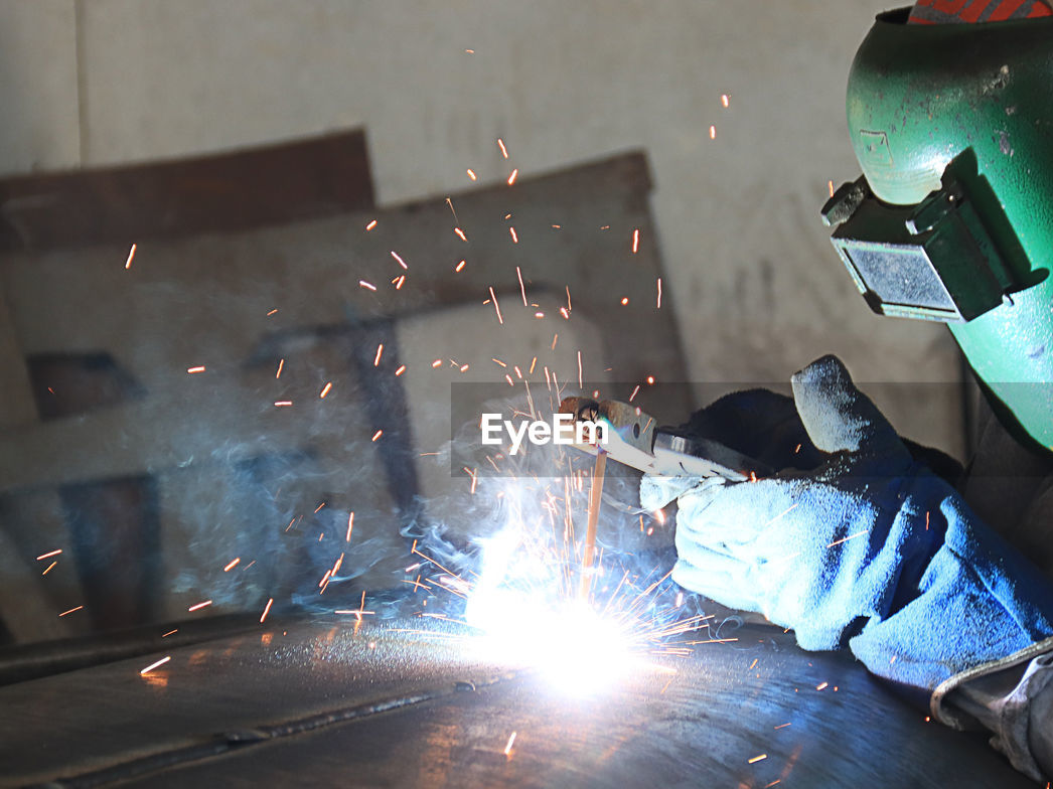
Q1. Please determine whether the welding rod is closer to the camera than the blue leather glove at (870, 554).
Options: No | Yes
A1. No

Q2. Please determine whether the spot at (869, 348) is closer to the camera than the spot at (438, 29).
Options: No | Yes
A2. No

Q3. What's the z-distance of the spot at (283, 0) from the camera?
Options: 7.7 feet | 2.5 feet | 4.4 feet
A3. 4.4 feet

Q4. please estimate depth for the spot at (579, 181)
Options: 7.2 feet | 10.8 feet | 4.8 feet
A4. 4.8 feet

Q5. I'd like to know the distance between the blue leather glove at (870, 554) and the welding rod at (592, 524).
Options: 1.5 feet | 0.5 feet | 2.5 feet | 0.9 feet
A5. 0.9 feet

